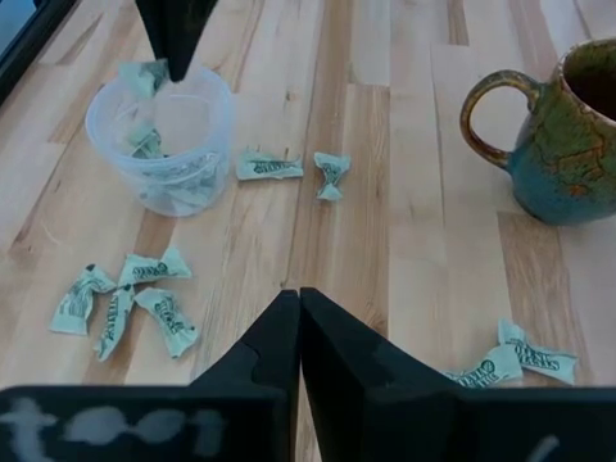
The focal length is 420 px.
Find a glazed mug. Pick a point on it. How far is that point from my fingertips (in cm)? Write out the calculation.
Where the fingertips would meet: at (303, 308), depth ≈ 11.0 cm
Glazed mug: at (588, 164), depth ≈ 26.2 cm
Ahead = object depth - fingertip depth = 26.2 - 11.0 = 15.2 cm
Right of the fingertips ≈ 19.6 cm
Down from the fingertips ≈ -6.4 cm
Total distance = √(ahead² + right² + down²) = √(15.2² + 19.6² + (-6.4)²) = 25.6 cm
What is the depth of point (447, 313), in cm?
29.7
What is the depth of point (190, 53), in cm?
26.7
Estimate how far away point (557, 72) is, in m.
0.270
